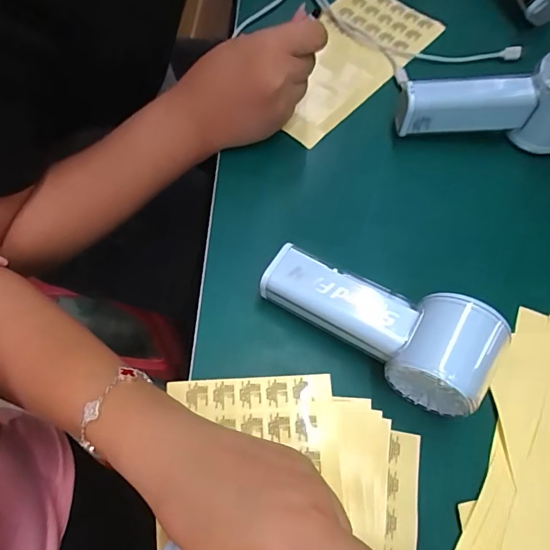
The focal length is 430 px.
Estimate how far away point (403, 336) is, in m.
0.247
